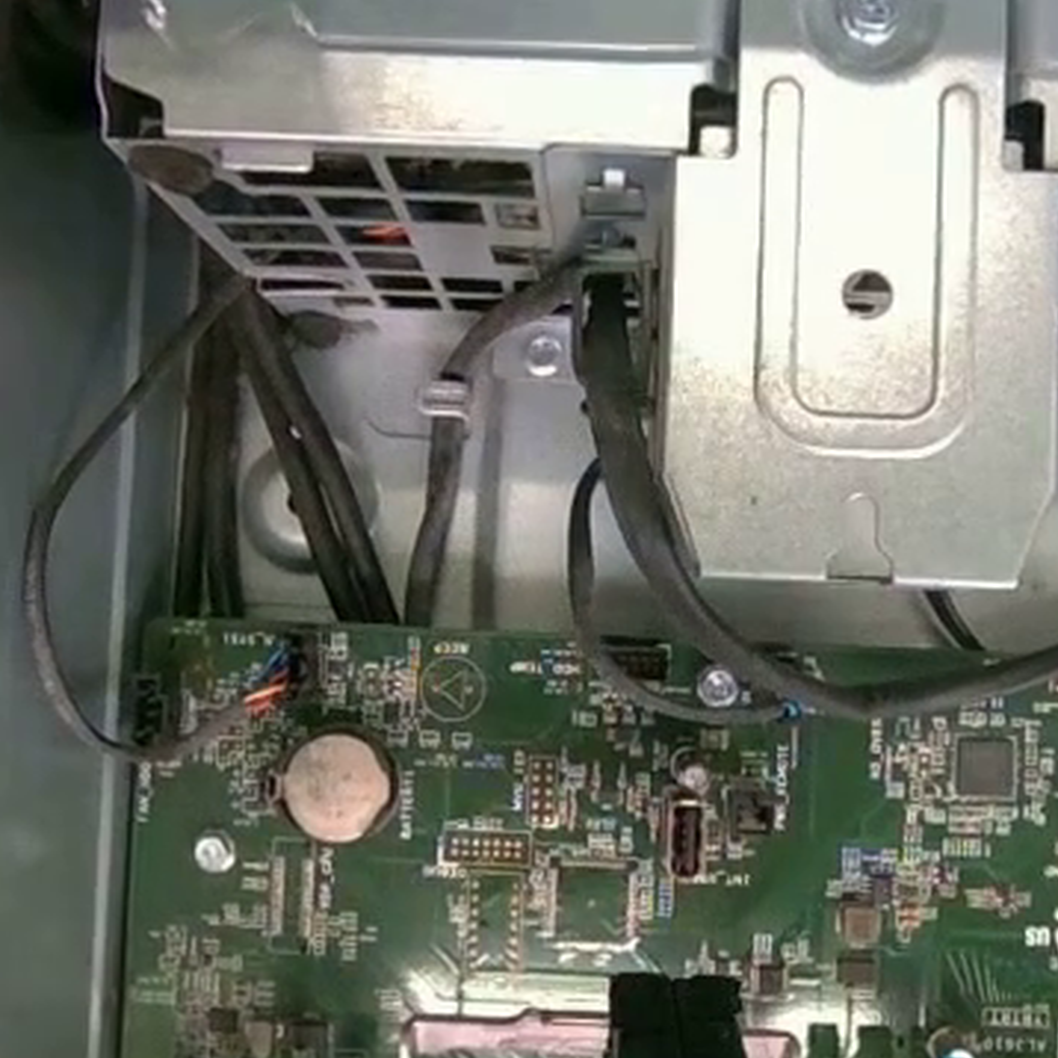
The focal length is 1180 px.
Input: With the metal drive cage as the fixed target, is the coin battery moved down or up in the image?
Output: up
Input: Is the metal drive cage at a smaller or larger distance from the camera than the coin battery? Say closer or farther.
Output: closer
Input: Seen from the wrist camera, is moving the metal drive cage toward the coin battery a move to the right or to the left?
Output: left
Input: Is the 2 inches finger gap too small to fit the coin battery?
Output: nope
